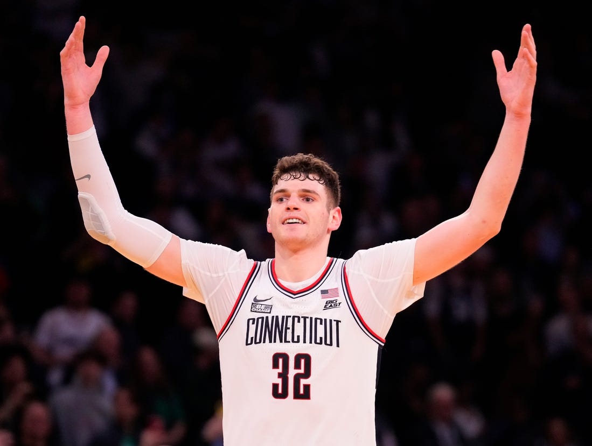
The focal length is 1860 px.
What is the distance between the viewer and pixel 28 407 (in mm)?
17500

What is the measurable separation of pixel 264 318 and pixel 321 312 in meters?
0.32

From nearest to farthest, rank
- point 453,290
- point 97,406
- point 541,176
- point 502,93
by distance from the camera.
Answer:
point 502,93, point 97,406, point 453,290, point 541,176

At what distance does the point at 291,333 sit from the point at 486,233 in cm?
119

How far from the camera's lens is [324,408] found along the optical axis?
9641 mm

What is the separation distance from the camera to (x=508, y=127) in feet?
31.5

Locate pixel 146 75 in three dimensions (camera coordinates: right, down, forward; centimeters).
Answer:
(-214, -212, 2666)

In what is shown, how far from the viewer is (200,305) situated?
21828 mm

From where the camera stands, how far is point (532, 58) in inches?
376

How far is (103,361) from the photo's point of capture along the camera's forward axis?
19.7 meters

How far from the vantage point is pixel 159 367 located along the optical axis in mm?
20125

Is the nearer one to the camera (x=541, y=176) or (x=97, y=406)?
(x=97, y=406)

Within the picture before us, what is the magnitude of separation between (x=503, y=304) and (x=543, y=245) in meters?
2.84

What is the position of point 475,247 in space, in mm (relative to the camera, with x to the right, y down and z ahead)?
(947, 128, 9812)

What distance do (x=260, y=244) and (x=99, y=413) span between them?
18.3ft

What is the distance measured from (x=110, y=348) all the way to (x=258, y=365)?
1028 centimetres

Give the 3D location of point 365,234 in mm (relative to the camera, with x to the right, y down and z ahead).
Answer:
(915, 156, 24547)

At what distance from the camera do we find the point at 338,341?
9898 mm

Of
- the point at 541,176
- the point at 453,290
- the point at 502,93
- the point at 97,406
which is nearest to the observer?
the point at 502,93

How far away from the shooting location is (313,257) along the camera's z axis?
10609mm

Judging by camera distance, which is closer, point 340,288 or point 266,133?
point 340,288

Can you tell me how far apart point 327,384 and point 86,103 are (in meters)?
2.19

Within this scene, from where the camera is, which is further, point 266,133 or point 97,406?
point 266,133
